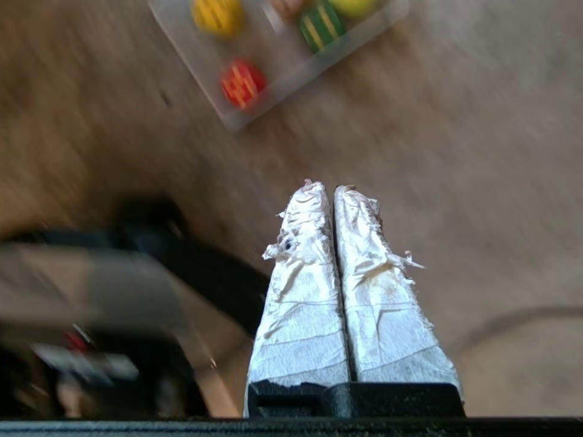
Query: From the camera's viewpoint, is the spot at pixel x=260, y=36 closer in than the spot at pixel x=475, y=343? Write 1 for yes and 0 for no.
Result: 1
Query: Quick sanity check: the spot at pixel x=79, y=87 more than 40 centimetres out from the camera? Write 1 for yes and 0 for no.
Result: 1
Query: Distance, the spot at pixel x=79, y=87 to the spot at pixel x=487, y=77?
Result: ~61.5 centimetres.
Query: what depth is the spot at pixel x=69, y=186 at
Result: ~68.5 centimetres.
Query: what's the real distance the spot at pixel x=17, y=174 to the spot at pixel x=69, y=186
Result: ~10.5 centimetres.
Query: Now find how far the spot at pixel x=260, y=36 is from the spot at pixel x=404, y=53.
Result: ~20.1 centimetres.
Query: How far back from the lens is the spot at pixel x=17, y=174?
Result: ~69.8 centimetres.
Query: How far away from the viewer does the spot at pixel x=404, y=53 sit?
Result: ~52.8 centimetres.
